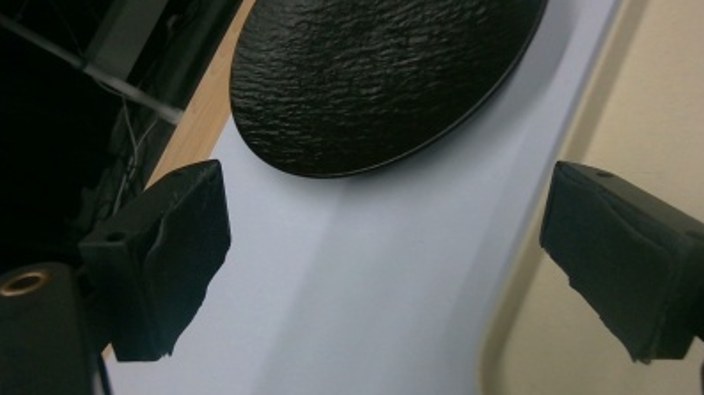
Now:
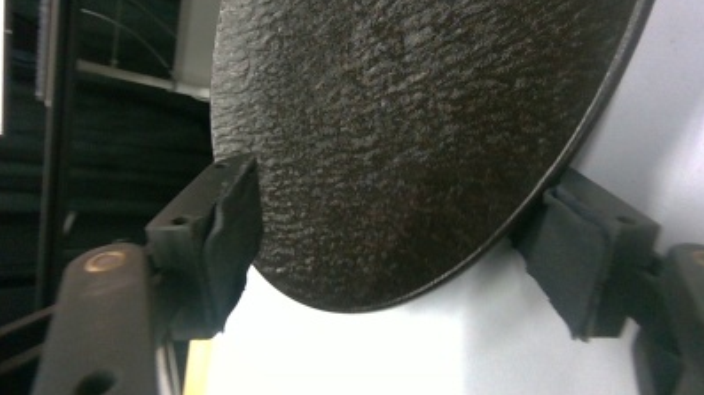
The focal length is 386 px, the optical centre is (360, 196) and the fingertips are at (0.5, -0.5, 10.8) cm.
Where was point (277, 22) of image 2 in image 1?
[309, 13]
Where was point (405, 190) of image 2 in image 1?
[399, 114]
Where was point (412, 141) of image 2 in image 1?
[407, 90]
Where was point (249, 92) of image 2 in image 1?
[272, 52]
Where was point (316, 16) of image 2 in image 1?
[343, 16]
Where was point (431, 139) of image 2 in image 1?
[420, 88]
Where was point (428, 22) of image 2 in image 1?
[426, 33]
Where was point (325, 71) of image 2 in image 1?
[345, 49]
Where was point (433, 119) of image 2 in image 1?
[422, 79]
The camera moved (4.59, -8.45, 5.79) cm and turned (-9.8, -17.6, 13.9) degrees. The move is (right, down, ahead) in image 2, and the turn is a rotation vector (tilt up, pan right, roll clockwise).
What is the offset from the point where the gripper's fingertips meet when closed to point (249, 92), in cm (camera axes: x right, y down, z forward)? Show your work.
Match in image 1: (272, 52)
Lens distortion: small
Corrected for the turn = (272, 52) rotated by (9.8, 17.6, -13.9) degrees = (348, -9)
Shift in y = -9 - 92 = -101 px
Pixels from centre = -9 - 196 = -205 px
Depth = (focal length * move down - pixels from centre * move ahead) / shift = (386 * (-8.45) - (-205) * 5.79) / (-101) = (-3261.7 - (-1186.95)) / (-101) = -2074.75 / (-101) = 20.5 cm
Right of the camera = (x - centre x) * depth / focal length = (249 - 360) * 20.5 / 386 = -5.9 cm
Down from the camera = (y - centre y) * depth / focal length = (92 - 196) * 20.5 / 386 = -5.5 cm
From the fingertips = (right, down, depth) - fingertips = (-5.9, -5.5, 20.5) - (0.5, -0.5, 10.8) = (-6.4, -5.0, 9.7) cm
Between the fingers? no
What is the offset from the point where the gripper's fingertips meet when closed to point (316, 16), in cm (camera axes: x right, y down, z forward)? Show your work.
Match in image 1: (343, 16)
Lens distortion: small
Corrected for the turn = (343, 16) rotated by (9.8, 17.6, -13.9) degrees = (410, -80)
Shift in y = -80 - 16 = -96 px
Pixels from centre = -80 - 196 = -276 px
Depth = (focal length * move down - pixels from centre * move ahead) / shift = (386 * (-8.45) - (-276) * 5.79) / (-96) = (-3261.7 - (-1598.04)) / (-96) = -1663.66 / (-96) = 17.3 cm
Right of the camera = (x - centre x) * depth / focal length = (316 - 360) * 17.3 / 386 = -2.0 cm
Down from the camera = (y - centre y) * depth / focal length = (16 - 196) * 17.3 / 386 = -8.1 cm
From the fingertips = (right, down, depth) - fingertips = (-2.0, -8.1, 17.3) - (0.5, -0.5, 10.8) = (-2.5, -7.6, 6.5) cm
Between the fingers? no
